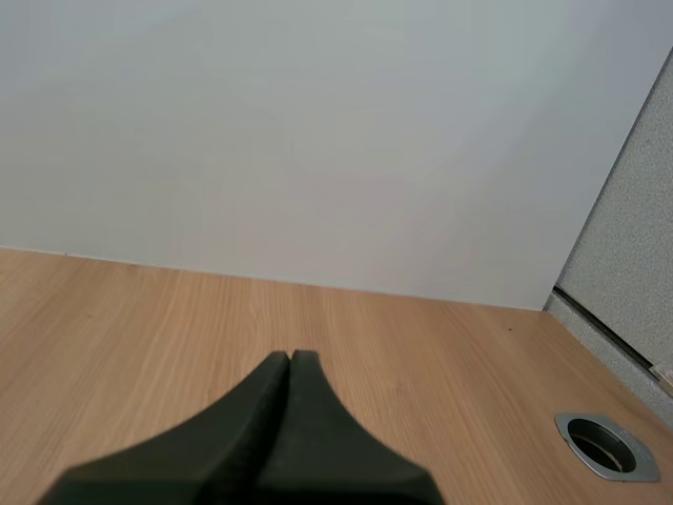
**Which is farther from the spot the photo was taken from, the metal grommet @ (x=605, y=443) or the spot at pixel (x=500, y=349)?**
spot at pixel (x=500, y=349)

